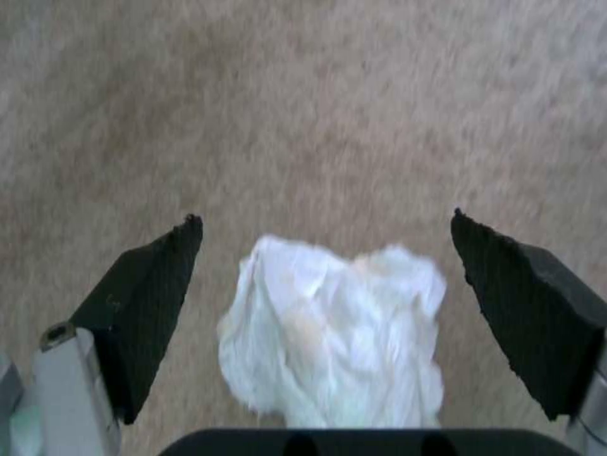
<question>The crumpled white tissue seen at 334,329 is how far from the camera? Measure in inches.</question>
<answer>It's roughly 4.5 in from the lens.</answer>
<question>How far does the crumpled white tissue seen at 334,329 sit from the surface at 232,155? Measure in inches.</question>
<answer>They're about 4.9 in apart.</answer>
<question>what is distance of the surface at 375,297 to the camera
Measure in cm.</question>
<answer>That's 11.2 cm.</answer>
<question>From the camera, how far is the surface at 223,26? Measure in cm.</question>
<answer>Around 24.9 cm.</answer>
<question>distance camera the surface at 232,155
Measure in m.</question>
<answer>0.204 m from the camera.</answer>
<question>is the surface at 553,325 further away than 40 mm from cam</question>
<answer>yes</answer>
